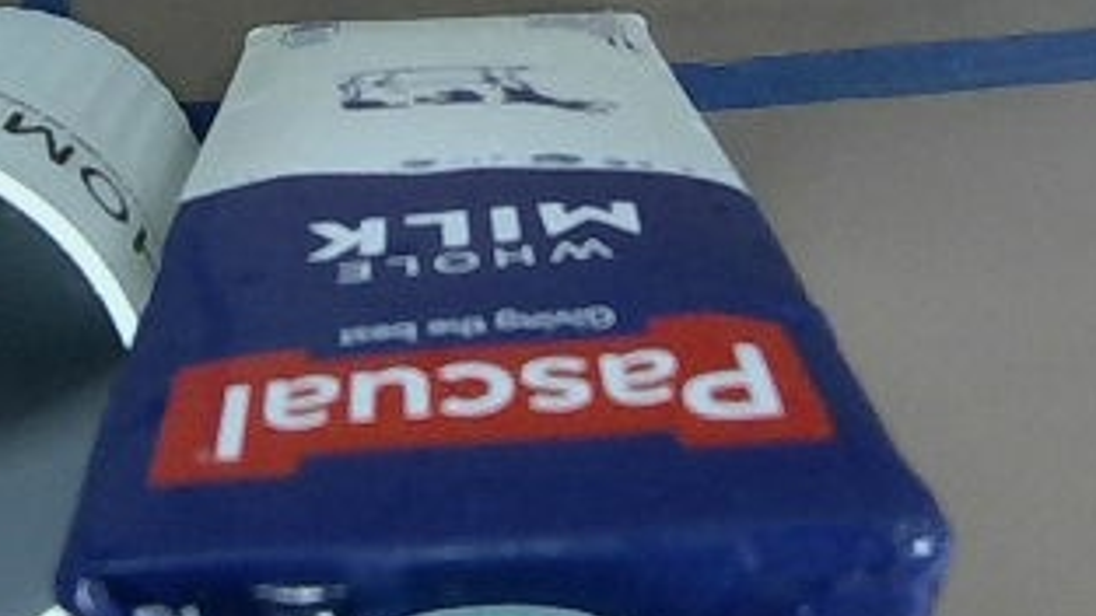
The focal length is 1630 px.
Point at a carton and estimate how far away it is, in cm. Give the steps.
Location: (509, 554)
Edge pixels: (78, 521), (940, 521)
Size in the image = 940 − 78 = 862 px
Actual size ≈ 6.3 cm
Distance from the camera = focal length × actual size ÷ size in the image = 1630 × 6.3 ÷ 862 = 11.9 cm
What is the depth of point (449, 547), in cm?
11.6
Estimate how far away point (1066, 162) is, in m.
0.309
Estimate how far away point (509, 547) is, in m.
0.115
